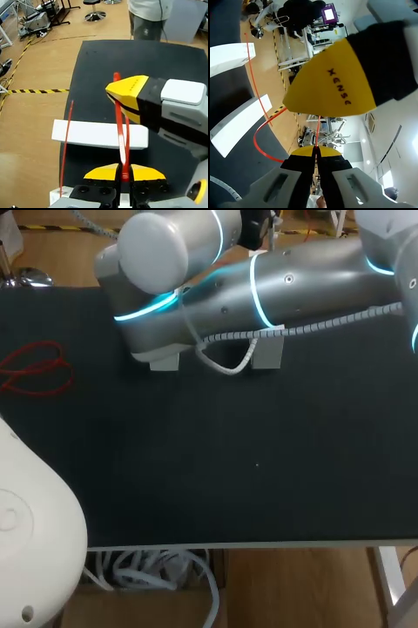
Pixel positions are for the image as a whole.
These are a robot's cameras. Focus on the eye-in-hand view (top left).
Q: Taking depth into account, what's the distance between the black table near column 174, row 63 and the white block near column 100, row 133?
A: 0.47 metres
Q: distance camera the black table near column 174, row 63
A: 0.56 metres
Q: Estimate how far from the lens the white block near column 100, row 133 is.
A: 0.37 metres
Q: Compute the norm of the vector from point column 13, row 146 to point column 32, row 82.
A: 0.84 metres
